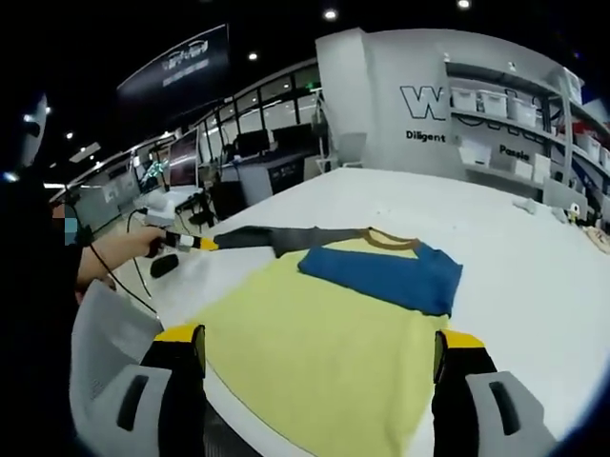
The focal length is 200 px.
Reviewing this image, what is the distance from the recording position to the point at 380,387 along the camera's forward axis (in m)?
0.18

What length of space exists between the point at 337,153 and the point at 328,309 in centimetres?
243.8

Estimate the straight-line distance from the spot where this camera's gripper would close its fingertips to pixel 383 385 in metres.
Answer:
0.14

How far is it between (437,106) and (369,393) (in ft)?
9.15

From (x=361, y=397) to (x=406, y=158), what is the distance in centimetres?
274.5

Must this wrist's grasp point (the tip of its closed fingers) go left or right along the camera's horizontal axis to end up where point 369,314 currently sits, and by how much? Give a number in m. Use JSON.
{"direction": "right", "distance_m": 0.067}

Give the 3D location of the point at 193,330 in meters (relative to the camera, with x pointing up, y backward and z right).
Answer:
(-0.052, -0.088, -0.069)

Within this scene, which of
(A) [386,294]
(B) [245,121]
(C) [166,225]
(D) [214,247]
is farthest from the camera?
(B) [245,121]

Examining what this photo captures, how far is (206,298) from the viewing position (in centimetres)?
34.1

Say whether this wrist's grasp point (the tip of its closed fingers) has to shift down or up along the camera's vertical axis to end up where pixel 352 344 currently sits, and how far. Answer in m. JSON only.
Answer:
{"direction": "down", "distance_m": 0.085}

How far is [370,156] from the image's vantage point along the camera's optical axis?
2.57 metres

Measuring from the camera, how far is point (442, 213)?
0.53 metres

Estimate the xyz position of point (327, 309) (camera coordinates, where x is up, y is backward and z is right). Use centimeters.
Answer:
(-11.1, -29.6, 1.7)

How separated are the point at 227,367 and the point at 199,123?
281.53 inches

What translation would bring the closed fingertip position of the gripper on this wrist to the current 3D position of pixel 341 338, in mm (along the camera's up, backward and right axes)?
(-81, -120, 23)

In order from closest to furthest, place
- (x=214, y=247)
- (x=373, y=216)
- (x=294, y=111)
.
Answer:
(x=214, y=247) < (x=373, y=216) < (x=294, y=111)

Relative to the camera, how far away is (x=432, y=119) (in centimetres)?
187.9

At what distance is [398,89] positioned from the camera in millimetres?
1893

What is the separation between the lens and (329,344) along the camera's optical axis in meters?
0.24

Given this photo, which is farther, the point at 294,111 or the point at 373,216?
the point at 294,111

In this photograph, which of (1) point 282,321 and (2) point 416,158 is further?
(2) point 416,158

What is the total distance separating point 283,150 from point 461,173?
8.307 ft

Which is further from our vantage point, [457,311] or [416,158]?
[416,158]

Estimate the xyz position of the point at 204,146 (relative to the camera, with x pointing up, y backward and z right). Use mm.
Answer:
(3008, -5326, -3652)

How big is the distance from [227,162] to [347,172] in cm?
233.2

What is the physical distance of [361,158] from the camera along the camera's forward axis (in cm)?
211.0

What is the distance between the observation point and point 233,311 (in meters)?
0.31
